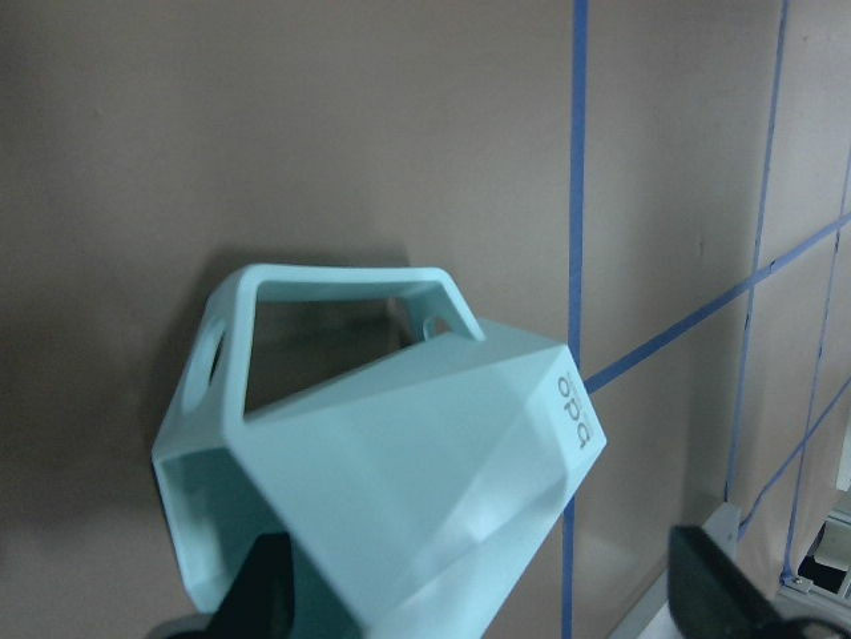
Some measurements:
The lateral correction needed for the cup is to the left.
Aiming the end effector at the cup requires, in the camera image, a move up.
